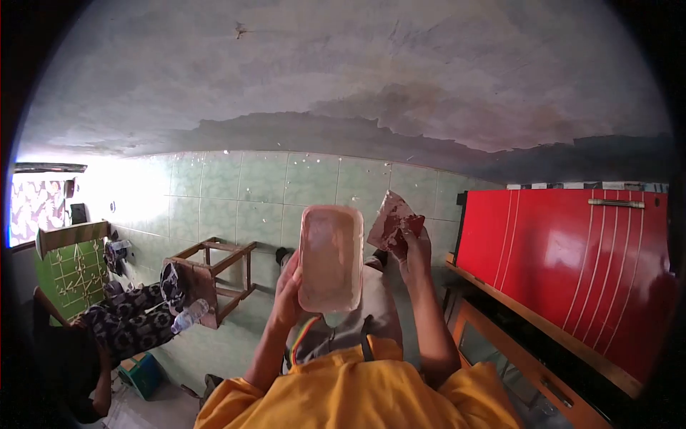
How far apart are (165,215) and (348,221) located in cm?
145.9

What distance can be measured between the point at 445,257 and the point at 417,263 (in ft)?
3.236

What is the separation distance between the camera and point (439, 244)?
127.7cm

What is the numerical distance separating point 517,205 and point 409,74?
2.223 feet

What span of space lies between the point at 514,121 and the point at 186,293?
1.233 meters

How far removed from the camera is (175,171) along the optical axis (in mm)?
1129

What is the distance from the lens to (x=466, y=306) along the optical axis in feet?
3.426

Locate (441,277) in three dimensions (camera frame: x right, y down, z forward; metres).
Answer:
(0.584, 0.338, 1.247)

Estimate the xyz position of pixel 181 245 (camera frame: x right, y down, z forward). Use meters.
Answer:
(-1.119, 0.156, 1.168)

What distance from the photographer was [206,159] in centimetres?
114.1

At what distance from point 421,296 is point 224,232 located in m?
1.205

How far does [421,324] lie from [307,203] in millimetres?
943

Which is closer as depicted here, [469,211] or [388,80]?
[388,80]

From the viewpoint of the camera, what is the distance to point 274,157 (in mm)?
1177

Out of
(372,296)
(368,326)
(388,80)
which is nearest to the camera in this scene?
(388,80)

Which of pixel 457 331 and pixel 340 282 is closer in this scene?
pixel 340 282

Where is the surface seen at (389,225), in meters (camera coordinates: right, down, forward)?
(0.086, 0.006, 0.450)

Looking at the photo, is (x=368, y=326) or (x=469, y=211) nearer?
(x=368, y=326)

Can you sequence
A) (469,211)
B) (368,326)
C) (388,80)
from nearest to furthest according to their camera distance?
(388,80) → (368,326) → (469,211)

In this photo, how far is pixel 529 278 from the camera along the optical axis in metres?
0.558

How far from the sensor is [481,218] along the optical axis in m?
0.918

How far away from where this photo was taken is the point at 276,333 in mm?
345

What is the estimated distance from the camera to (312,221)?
44.5cm
